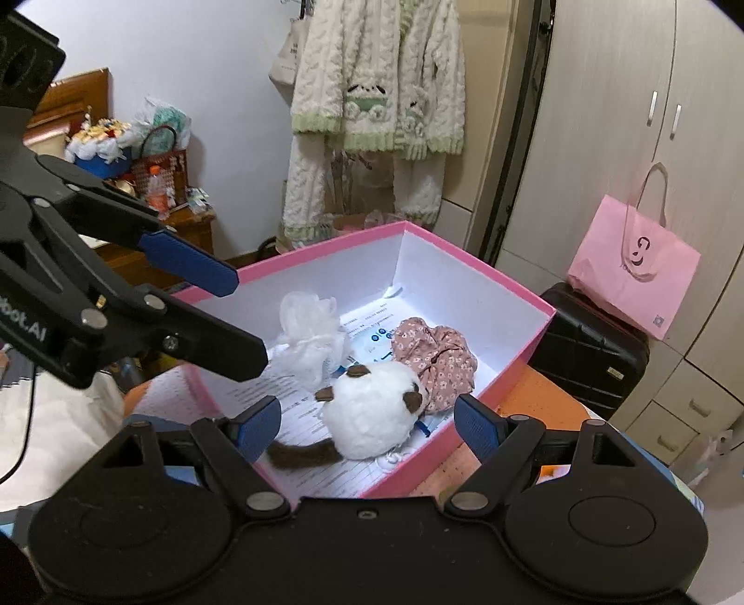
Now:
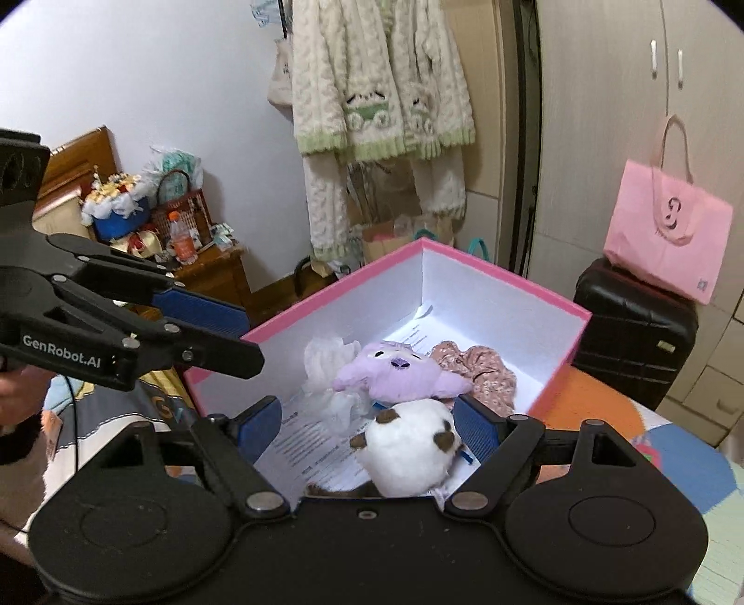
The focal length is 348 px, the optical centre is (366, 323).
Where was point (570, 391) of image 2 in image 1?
[526, 385]
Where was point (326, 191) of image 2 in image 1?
[308, 172]
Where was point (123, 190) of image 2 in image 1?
[111, 135]
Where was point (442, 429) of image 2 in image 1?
[411, 389]
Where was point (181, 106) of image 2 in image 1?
[184, 64]
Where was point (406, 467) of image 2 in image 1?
[372, 424]
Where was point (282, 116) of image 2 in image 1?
[278, 94]
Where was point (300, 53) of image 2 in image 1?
[315, 35]
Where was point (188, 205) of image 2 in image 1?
[170, 163]
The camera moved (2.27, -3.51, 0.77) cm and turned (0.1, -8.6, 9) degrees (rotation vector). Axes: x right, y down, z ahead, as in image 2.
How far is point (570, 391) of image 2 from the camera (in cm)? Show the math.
In image 1: (526, 385)
Lens distortion: too large to triangulate
Estimated depth ≈ 33.1 cm
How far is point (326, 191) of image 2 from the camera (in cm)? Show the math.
In image 1: (308, 172)
Lens distortion: too large to triangulate
Estimated depth ≈ 92.2 cm
